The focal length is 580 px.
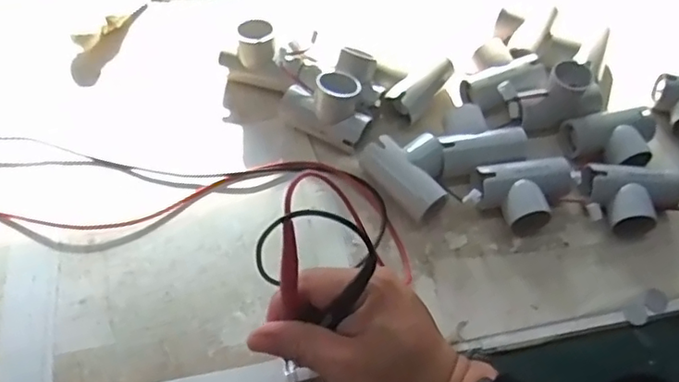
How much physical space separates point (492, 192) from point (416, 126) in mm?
100

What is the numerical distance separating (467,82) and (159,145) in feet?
0.896

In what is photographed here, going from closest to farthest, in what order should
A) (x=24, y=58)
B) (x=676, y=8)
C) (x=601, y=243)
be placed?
(x=601, y=243) < (x=24, y=58) < (x=676, y=8)

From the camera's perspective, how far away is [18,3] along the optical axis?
1.989 ft

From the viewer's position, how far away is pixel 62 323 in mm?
424

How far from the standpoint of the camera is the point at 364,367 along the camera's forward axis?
1.095ft

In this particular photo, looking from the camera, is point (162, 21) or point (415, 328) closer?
point (415, 328)

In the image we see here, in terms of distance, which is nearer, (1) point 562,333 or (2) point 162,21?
(1) point 562,333

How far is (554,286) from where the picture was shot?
439 mm

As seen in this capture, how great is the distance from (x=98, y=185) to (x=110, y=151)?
0.034m

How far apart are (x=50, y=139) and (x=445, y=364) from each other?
379 millimetres

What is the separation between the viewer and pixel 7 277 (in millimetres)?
445

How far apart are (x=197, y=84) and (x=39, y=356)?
26.5 centimetres

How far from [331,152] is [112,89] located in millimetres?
211

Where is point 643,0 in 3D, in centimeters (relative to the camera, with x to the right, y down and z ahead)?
(34.5, -21.6, 65.0)

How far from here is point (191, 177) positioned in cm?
49.6

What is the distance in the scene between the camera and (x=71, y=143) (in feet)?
1.668

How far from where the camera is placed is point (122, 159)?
1.649 ft

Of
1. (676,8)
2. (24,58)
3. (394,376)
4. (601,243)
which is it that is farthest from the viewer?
(676,8)

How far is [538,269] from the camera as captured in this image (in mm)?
447

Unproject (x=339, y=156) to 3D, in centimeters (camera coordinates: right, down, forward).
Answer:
(0.0, -2.9, 50.0)

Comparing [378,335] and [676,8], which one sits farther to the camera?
[676,8]

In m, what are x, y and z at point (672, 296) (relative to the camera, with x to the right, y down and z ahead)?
(0.258, 0.081, 0.431)
